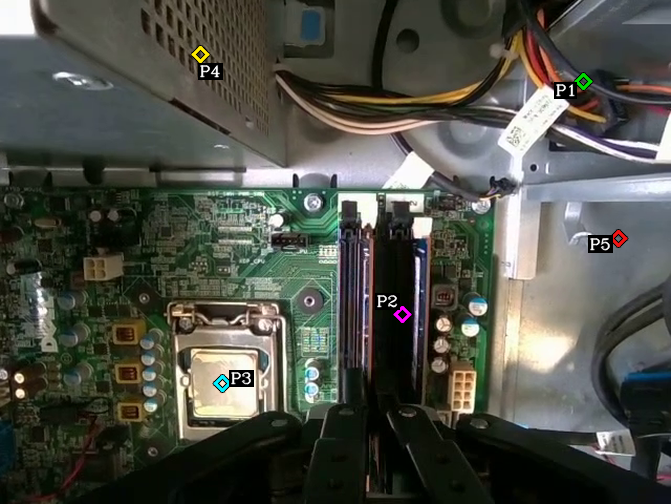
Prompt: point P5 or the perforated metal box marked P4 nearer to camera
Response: The perforated metal box marked P4.

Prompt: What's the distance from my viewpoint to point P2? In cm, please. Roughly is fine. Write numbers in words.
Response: Seventeen centimetres.

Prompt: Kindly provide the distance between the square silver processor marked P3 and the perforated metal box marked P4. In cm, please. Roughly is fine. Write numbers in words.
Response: Fifteen centimetres.

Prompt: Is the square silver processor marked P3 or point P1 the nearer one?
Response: Point P1.

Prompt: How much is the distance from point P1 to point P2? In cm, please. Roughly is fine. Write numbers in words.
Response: Ten centimetres.

